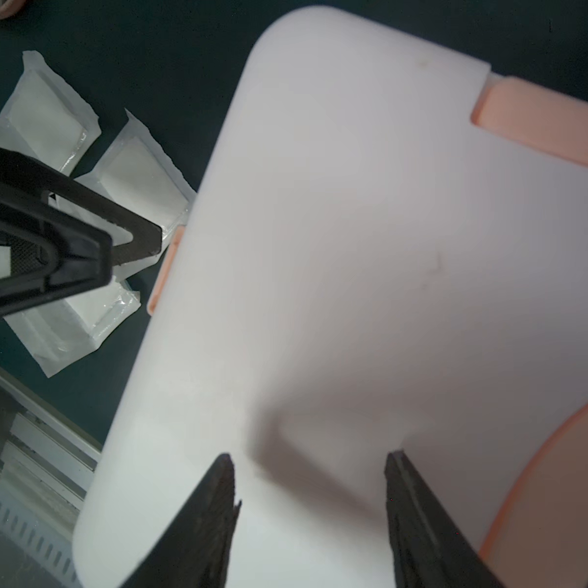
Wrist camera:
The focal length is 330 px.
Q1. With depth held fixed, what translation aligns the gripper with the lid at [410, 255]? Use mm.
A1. Right 32 mm, up 52 mm

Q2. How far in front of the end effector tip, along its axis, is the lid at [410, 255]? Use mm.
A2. Approx. 31 mm

